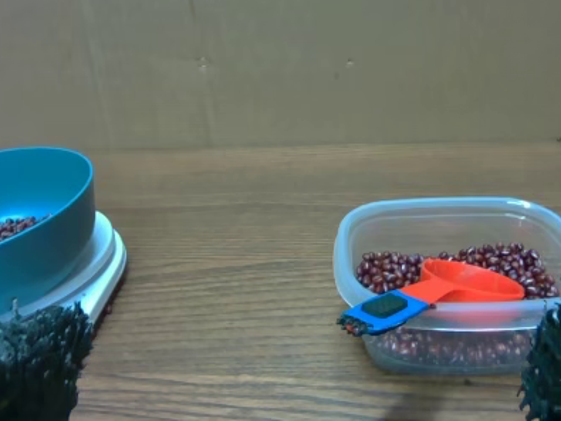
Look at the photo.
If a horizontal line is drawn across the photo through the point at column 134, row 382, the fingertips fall above it.
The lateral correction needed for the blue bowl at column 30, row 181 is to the left.
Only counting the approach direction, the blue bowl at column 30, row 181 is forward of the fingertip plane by 11.1 inches.
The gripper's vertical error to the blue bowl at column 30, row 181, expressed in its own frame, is 4.3 inches down.
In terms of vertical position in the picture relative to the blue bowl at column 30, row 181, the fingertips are further down.
